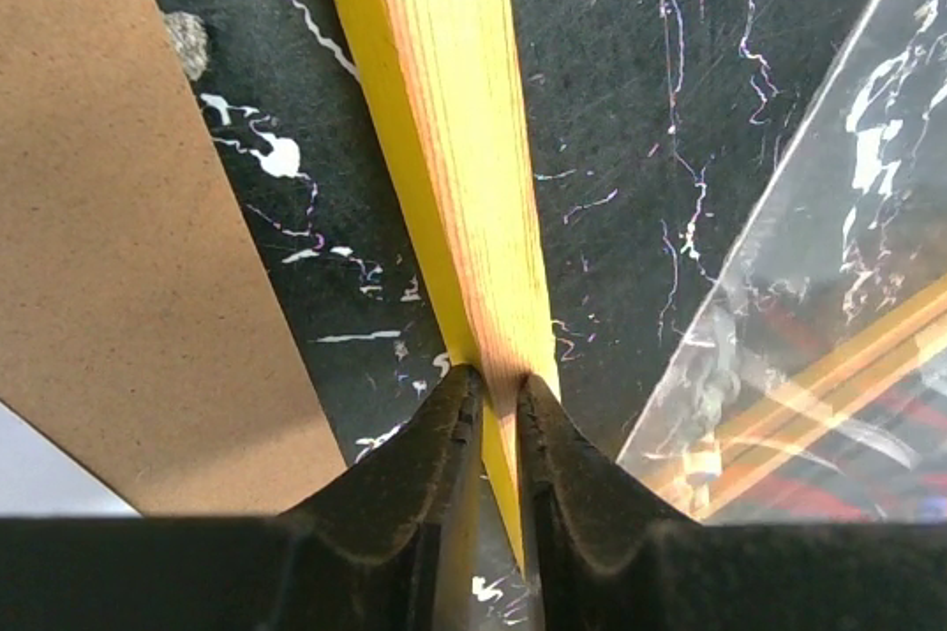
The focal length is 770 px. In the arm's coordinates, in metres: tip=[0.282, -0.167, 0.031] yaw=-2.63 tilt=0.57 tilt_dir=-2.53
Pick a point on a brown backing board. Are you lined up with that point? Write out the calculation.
Brown backing board: pixel (0, 182)
Spot straight below the gripper: (495, 382)
Error right in the picture ≈ -0.058 m
Error up in the picture ≈ 0.068 m
Picture right, in the arm's axes = (cos(yaw), sin(yaw)) = (cos(-2.63), sin(-2.63)) = (-0.872, -0.490)
Picture up, in the arm's axes = (-sin(yaw), cos(yaw)) = (0.490, -0.872)
Move = error right · picture right + error up · picture up = -0.058 · (-0.872, -0.490) + 0.068 · (0.490, -0.872) = (0.084, -0.031) m
Target = tip + move = (0.282, -0.167) + (0.084, -0.031) = (0.366, -0.198) m
Length of the move = √(0.084² + (-0.031)²) = 0.090 m
Lined up (within 0.02 m)? 0.090 ≥ 0.02, so no
